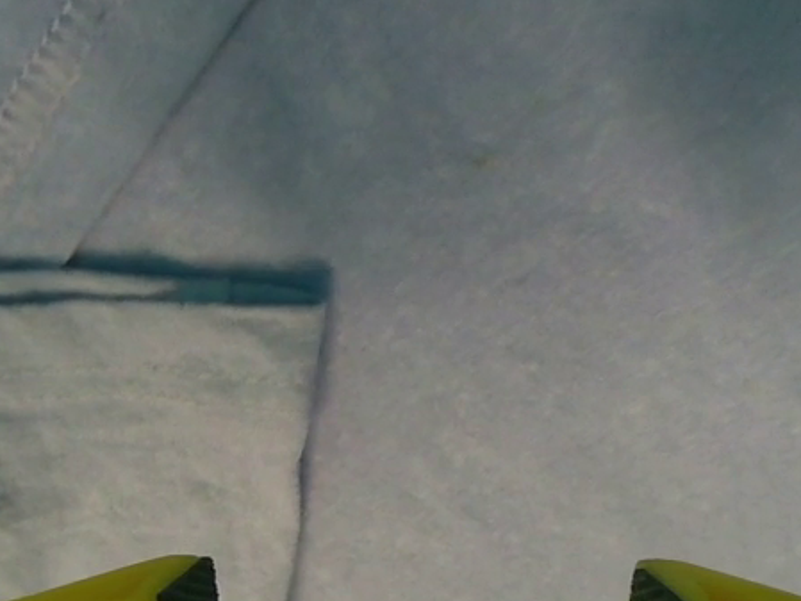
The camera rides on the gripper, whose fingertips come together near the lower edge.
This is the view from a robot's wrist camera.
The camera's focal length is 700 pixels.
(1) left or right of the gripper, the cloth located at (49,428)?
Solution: Left
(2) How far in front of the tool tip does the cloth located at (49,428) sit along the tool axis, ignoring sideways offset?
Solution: 46 millimetres
